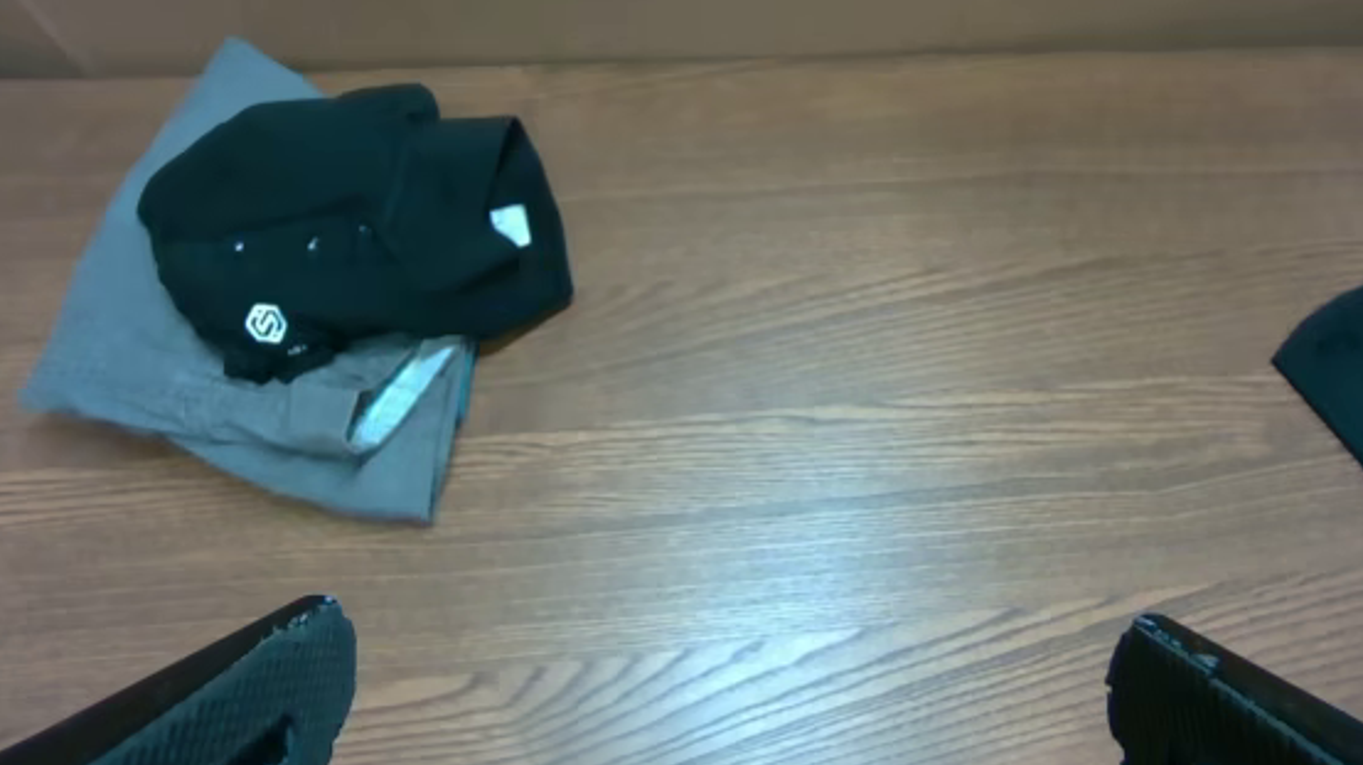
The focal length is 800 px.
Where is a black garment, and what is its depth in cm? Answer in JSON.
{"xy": [328, 244], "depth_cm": 50.4}
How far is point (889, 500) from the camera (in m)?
0.580
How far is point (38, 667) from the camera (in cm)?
48.1
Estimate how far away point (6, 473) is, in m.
0.531
